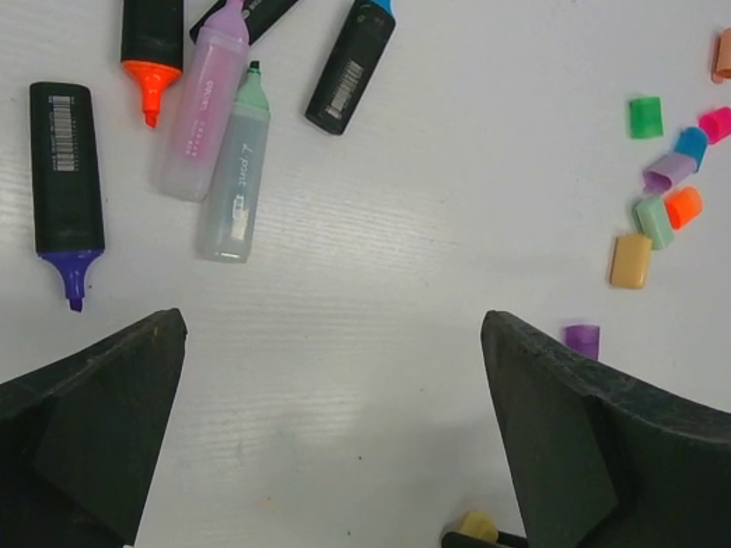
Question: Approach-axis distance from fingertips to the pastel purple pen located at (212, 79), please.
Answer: 14.4 cm more.

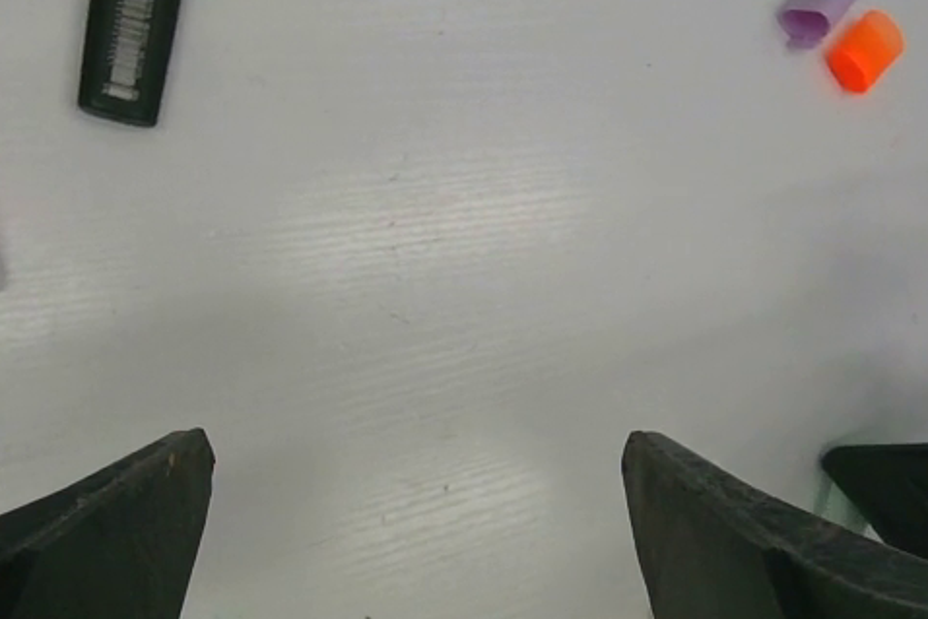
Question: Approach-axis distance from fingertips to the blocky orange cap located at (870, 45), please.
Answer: 25.2 cm more.

